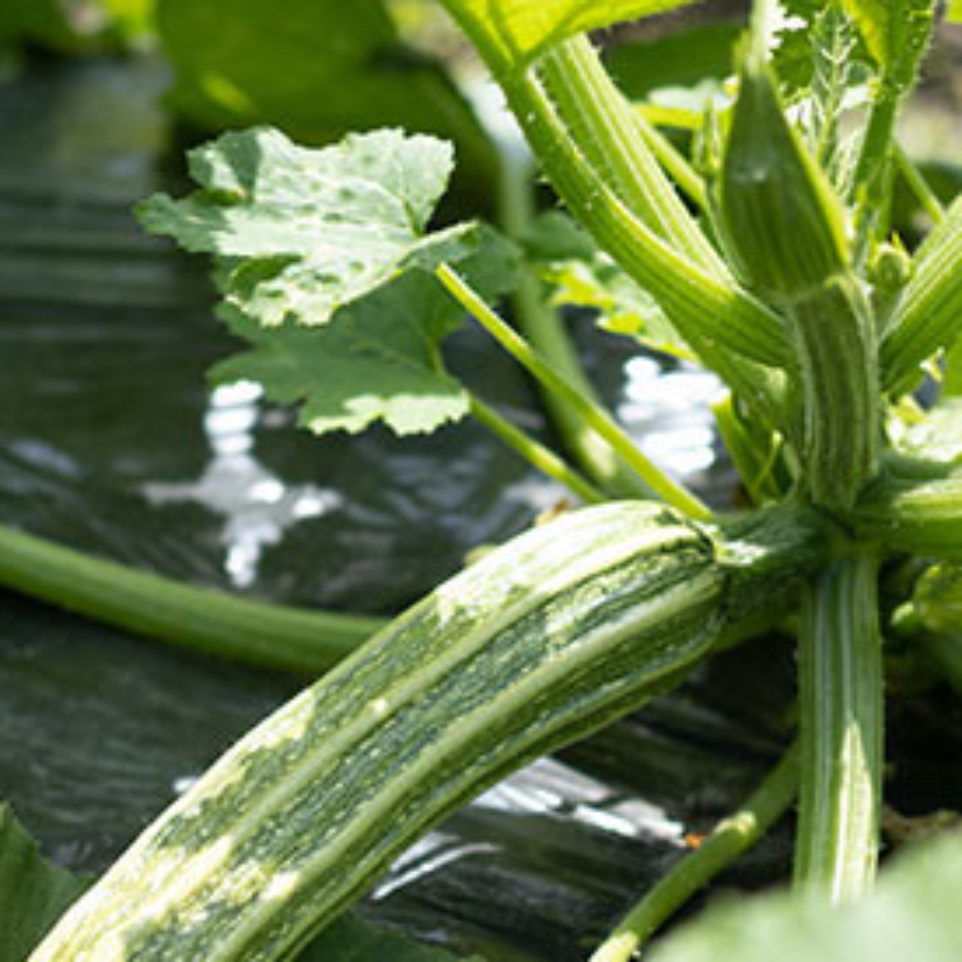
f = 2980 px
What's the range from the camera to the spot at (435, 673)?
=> That's 69.8 centimeters.
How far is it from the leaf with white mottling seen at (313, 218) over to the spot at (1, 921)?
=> About 18.2 centimeters, straight-line.
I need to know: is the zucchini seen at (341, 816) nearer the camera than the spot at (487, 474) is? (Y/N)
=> Y
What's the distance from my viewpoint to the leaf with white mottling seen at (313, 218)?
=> Maybe 71.0 centimeters.
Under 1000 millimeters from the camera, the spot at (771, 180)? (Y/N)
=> Y
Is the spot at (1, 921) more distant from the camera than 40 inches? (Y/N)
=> N
